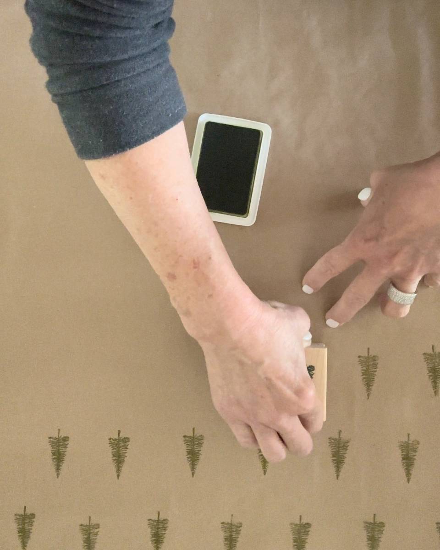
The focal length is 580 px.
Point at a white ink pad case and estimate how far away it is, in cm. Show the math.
Location: (230, 165)
Edge pixels: (226, 116), (234, 223)
Size in the image = √((234 − 226)² + (223 − 116)²) = 107 px
True size ≈ 9.7 cm
Depth = focal length × true size / size in the image = 580 × 9.7 / 107 = 52.6 cm
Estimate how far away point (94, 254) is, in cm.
52.8
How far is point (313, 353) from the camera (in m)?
0.495
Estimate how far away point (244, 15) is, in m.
0.535
